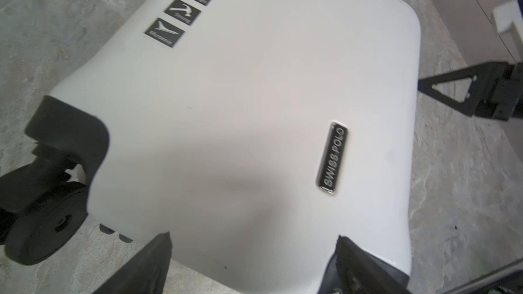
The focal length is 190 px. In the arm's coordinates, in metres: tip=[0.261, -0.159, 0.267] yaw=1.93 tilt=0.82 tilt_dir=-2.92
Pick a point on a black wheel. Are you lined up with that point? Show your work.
Black wheel: at (46, 226)
Spot straight below the gripper: (243, 233)
Offset right in the image: about -0.137 m
Offset up in the image: about 0.005 m
Image right, in the arm's axes = (cos(yaw), sin(yaw)) = (cos(1.93), sin(1.93)) = (-0.352, 0.936)
Image up, in the arm's axes = (-sin(yaw), cos(yaw)) = (-0.936, -0.352)
Move = offset right * image right + offset up * image up = -0.137 * (-0.352, 0.936) + 0.005 * (-0.936, -0.352) = (0.044, -0.130) m
Target = tip + move = (0.261, -0.159) + (0.044, -0.130) = (0.305, -0.289) m
Distance to move = sqrt(0.044^2 + (-0.130)^2) = 0.137 m
Lined up (within 0.02 m)? 0.137 >= 0.02, so no
